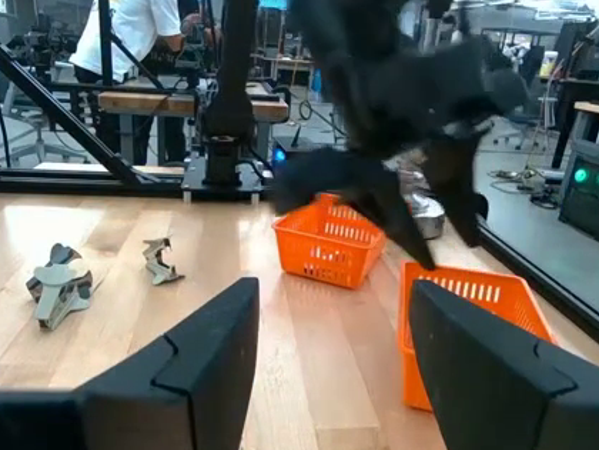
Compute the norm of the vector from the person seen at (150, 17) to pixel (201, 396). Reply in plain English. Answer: Estimated: 2.17 m.
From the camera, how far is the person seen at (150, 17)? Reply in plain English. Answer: Depth: 1.94 m.
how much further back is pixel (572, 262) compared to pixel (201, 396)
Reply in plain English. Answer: by 2.55 m
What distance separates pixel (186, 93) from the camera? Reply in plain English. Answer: 1.97 m from the camera.
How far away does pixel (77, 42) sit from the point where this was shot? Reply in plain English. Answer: I'd estimate 2.15 m.
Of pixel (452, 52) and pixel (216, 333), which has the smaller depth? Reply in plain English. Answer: That's pixel (216, 333).
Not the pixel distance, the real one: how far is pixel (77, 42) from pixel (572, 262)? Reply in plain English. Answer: I'd say 2.82 m.
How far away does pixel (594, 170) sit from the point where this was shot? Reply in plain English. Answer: 2.98 m, roughly.
